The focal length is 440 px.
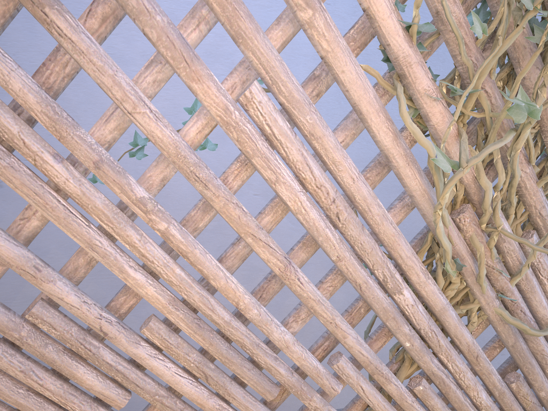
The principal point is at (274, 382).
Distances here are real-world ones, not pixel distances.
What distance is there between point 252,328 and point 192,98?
101cm

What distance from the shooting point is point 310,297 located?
0.69 metres

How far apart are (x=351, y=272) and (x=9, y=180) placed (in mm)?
472

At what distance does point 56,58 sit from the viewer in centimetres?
53

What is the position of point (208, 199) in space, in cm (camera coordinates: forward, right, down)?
(59, -9, -25)

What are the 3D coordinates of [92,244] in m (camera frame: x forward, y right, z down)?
(0.56, -0.23, -0.18)

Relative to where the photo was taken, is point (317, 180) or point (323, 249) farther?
point (323, 249)

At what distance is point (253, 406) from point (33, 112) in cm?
48

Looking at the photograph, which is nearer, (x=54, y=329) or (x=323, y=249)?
(x=54, y=329)

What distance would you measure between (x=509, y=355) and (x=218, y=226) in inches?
73.0

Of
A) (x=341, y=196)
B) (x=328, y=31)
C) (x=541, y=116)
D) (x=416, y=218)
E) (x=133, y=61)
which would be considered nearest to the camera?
(x=328, y=31)

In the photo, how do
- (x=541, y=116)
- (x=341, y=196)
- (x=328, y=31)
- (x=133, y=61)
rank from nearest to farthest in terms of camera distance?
(x=328, y=31)
(x=341, y=196)
(x=541, y=116)
(x=133, y=61)

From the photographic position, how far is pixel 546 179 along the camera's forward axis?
28.5 inches

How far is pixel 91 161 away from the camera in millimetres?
530

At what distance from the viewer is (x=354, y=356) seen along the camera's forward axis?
2.54 ft

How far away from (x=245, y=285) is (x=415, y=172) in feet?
4.99

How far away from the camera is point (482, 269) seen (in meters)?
0.75

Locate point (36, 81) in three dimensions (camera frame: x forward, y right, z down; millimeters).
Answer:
(532, -286, -364)

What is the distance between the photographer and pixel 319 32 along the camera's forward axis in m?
0.55

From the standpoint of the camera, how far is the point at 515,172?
682 mm

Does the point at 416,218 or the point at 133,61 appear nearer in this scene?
the point at 133,61

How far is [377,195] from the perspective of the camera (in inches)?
82.0

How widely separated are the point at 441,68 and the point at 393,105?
0.25 m
